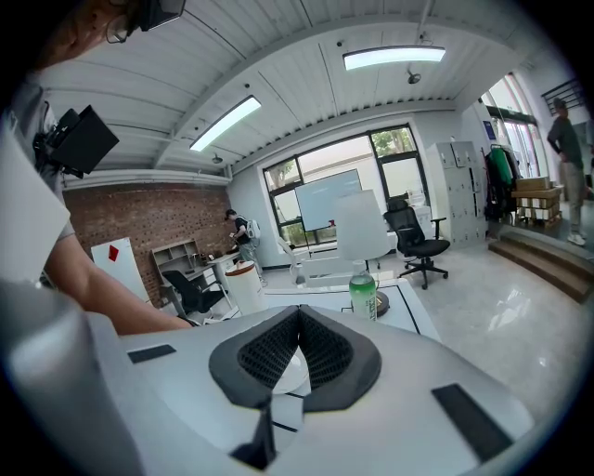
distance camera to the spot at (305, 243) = 3499 millimetres.
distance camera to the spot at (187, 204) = 2462 millimetres.
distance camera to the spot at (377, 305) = 410 millimetres.
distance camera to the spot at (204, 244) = 2732 millimetres.
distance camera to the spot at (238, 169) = 3189 millimetres.
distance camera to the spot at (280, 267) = 3563 millimetres.
